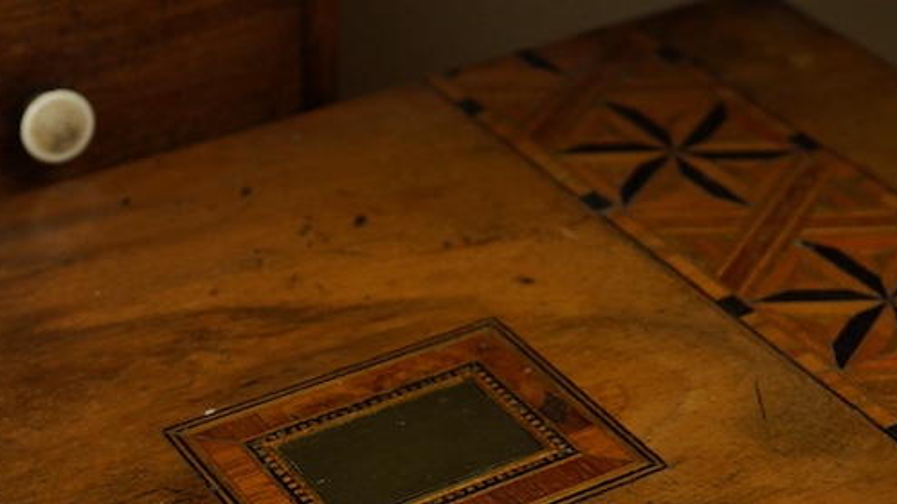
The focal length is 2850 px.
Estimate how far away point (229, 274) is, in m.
0.451
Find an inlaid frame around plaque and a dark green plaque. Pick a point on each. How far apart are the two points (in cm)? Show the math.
Inlaid frame around plaque: at (409, 456), depth ≈ 41.7 cm
Dark green plaque: at (409, 449), depth ≈ 41.8 cm
Offset in the image plane ≈ 0.1 cm
Depth offset = 41.8 - 41.7 = 0.1 cm
Straight-line distance = √(offset in the image plane² + depth offset²) = √(0.1² + 0.1²) = 0.1 cm
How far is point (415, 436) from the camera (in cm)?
42.1
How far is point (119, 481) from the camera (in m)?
0.414
